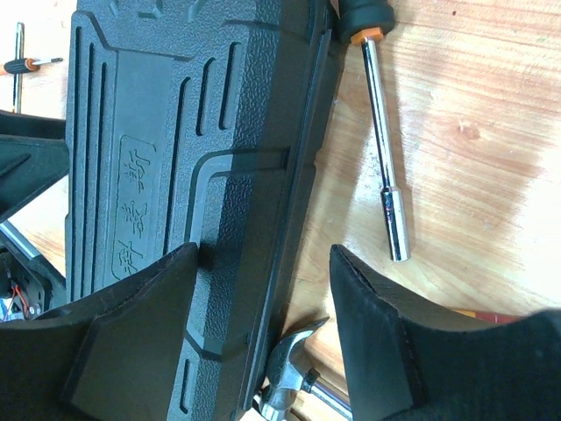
Are my fingertips within 5 cm of the small metal-headed hammer at pixel (291, 373)?
nope
how far r the fingers from the black-handled screwdriver at pixel (366, 19)
10.7 cm
